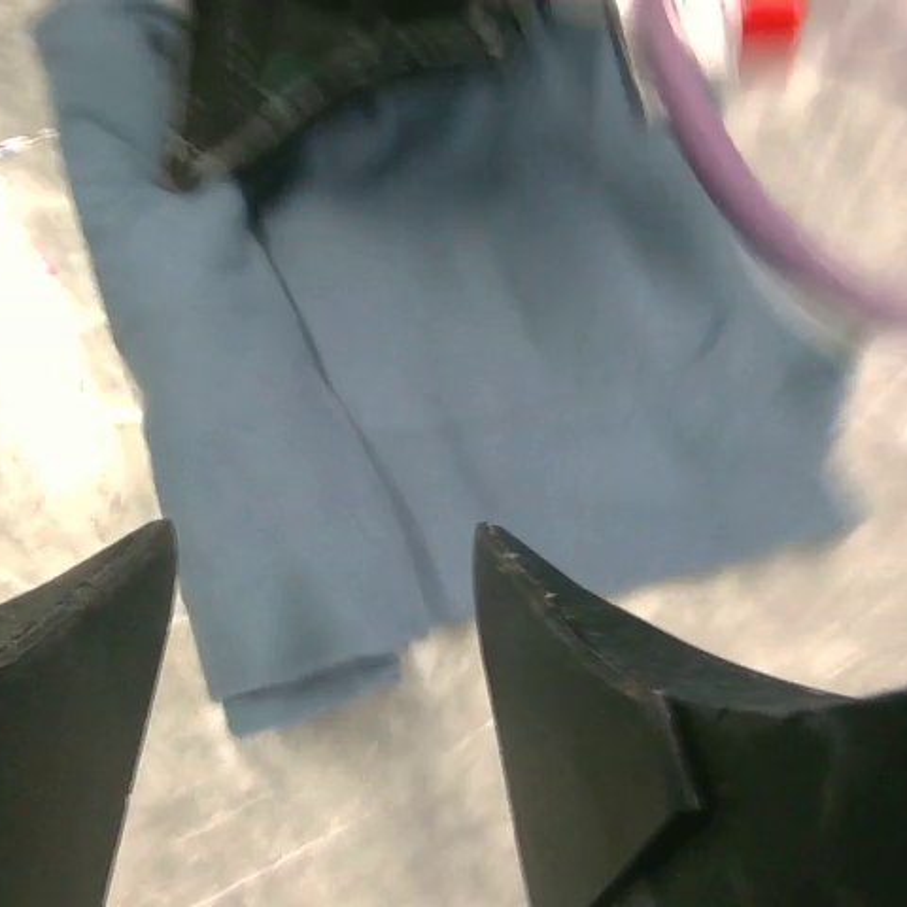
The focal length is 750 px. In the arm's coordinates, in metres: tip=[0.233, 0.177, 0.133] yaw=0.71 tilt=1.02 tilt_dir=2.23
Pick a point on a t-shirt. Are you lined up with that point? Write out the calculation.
T-shirt: pixel (541, 341)
Spot straight below the gripper: (313, 546)
Gap right in the image ≈ 0.087 m
Gap up in the image ≈ 0.078 m
Image right, in the arm's axes = (cos(yaw), sin(yaw)) = (cos(0.71), sin(0.71)) = (0.758, 0.652)
Image up, in the arm's axes = (-sin(yaw), cos(yaw)) = (-0.652, 0.758)
Move = gap right · image right + gap up · image up = 0.087 · (0.758, 0.652) + 0.078 · (-0.652, 0.758) = (0.015, 0.116) m
Goal = tip + move = (0.233, 0.177) + (0.015, 0.116) = (0.248, 0.293) m
Distance to move = √(0.015² + 0.116²) = 0.117 m
Lined up (within 0.02 m)? 0.117 ≥ 0.02, so no
